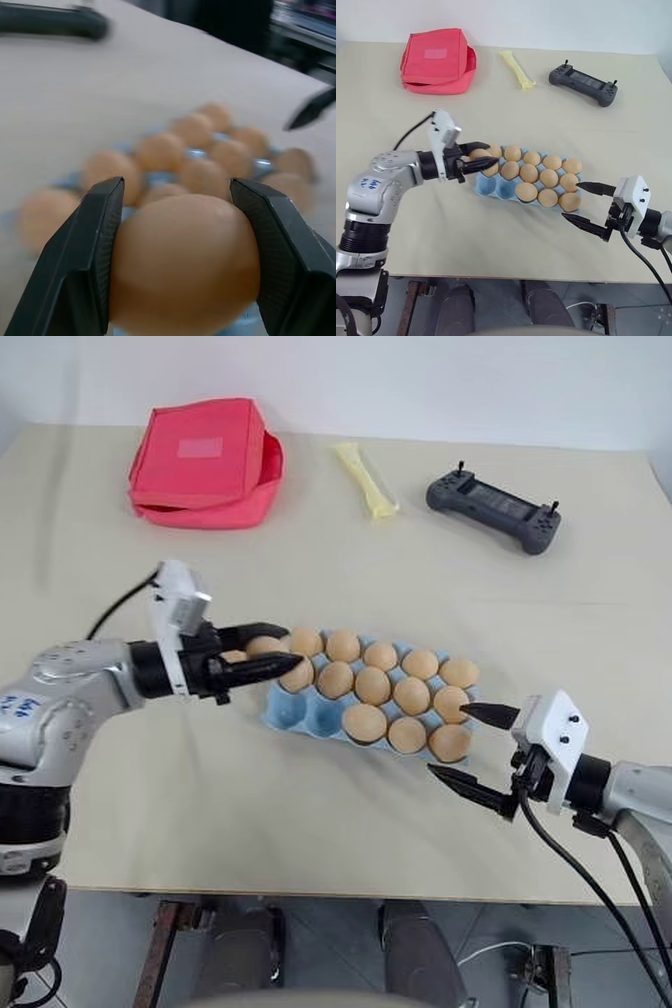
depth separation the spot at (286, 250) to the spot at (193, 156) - 187 mm
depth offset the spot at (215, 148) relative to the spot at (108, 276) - 193 mm
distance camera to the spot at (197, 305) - 68 mm
